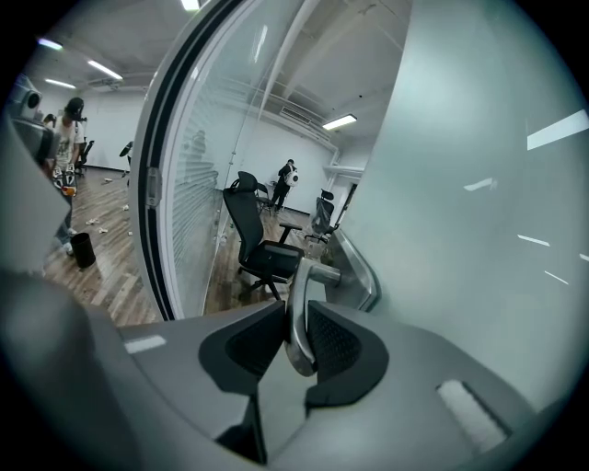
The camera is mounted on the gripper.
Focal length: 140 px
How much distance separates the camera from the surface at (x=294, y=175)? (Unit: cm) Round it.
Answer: 325 cm
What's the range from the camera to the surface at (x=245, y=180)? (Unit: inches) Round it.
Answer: 39 in
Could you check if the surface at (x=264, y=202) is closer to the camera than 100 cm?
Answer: no
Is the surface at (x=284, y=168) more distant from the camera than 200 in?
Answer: no
